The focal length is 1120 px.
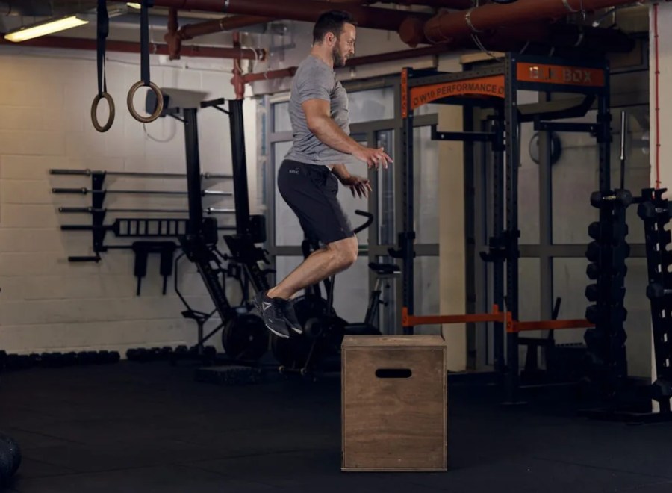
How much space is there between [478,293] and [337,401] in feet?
6.52

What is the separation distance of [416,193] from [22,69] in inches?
134

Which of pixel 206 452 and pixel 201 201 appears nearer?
pixel 206 452

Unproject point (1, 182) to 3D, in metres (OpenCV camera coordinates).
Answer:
(-2.72, -0.52, 9.13)

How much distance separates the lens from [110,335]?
31.7ft

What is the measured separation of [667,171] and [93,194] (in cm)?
510

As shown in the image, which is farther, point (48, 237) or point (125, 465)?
point (48, 237)

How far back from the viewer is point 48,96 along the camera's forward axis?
9.33 meters

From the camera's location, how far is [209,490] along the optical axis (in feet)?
13.7

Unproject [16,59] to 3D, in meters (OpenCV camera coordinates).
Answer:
(-2.62, -1.53, 9.20)

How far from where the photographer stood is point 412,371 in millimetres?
4488

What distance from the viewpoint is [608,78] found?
6.78 meters

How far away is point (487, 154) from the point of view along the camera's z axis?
8367 mm

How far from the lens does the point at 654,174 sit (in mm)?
6133

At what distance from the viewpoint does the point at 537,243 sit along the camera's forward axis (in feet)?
26.0

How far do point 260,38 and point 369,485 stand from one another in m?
6.71

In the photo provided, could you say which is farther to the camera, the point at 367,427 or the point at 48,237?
the point at 48,237

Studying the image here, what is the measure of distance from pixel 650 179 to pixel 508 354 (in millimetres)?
1305

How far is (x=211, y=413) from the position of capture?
6.32 m

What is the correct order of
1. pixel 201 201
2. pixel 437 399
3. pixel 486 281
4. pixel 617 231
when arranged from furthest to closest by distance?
pixel 201 201 → pixel 486 281 → pixel 617 231 → pixel 437 399

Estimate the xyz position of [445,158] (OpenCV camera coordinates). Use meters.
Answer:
(0.81, -0.65, 8.34)

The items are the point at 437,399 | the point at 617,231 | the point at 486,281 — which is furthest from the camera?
the point at 486,281

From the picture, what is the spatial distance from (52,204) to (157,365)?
1.62 m
